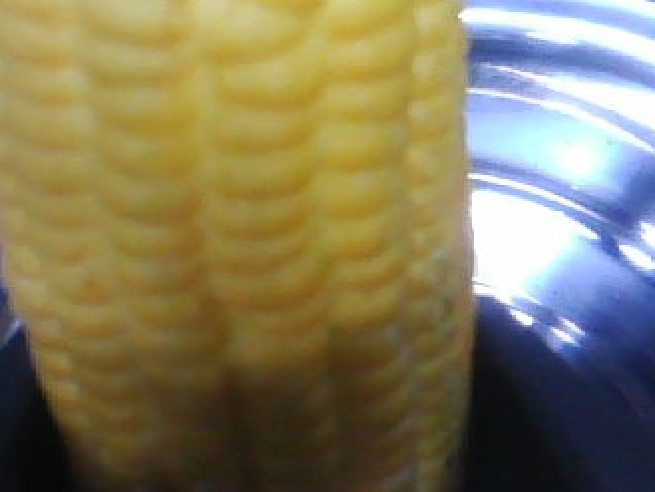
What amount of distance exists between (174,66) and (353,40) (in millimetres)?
14

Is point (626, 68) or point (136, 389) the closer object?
point (136, 389)

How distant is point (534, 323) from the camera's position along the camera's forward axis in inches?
10.86

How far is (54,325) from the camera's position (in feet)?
0.28

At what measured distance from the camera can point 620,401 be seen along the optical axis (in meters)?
0.28

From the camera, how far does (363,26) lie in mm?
73

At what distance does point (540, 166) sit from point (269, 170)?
194mm

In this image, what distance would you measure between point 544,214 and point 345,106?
0.637 ft

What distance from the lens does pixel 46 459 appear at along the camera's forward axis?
95 mm

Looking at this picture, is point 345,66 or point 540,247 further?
point 540,247

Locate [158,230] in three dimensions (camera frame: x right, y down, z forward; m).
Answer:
(-0.013, -0.001, 0.078)

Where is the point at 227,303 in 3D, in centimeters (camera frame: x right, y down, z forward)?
(-0.8, 0.5, 8.2)

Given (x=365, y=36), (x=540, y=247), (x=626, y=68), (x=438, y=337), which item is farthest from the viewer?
(x=540, y=247)

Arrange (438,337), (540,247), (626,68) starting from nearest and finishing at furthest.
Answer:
(438,337)
(626,68)
(540,247)

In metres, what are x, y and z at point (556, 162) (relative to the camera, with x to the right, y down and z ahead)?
(0.059, -0.022, 0.257)

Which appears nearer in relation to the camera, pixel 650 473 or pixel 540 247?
pixel 650 473

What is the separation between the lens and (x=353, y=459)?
0.10 m

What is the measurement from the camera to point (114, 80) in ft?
0.23

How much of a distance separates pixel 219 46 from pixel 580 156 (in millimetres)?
194

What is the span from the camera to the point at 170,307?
82mm

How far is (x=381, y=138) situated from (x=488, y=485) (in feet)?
0.15

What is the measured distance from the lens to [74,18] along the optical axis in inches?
2.70

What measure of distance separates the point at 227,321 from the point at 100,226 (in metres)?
0.01
